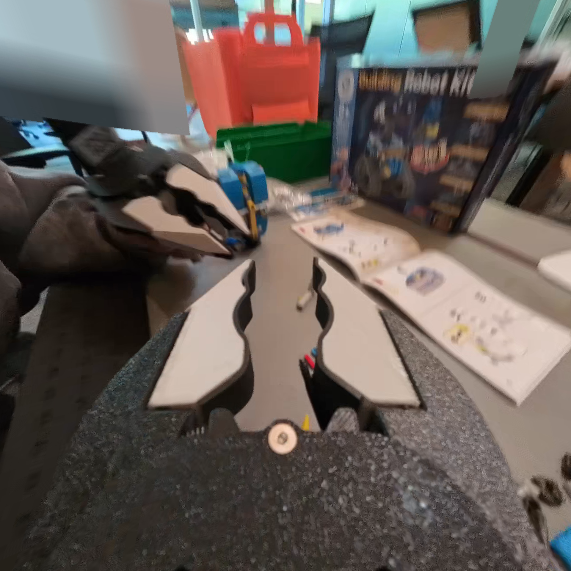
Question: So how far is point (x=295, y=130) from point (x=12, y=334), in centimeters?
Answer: 76.3 cm

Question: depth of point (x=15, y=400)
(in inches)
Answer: 8.1 in

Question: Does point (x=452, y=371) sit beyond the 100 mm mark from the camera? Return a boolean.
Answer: True

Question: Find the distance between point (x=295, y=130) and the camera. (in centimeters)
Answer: 71.6 cm

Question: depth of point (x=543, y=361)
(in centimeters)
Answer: 23.2 cm

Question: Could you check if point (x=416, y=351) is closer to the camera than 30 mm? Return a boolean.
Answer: False

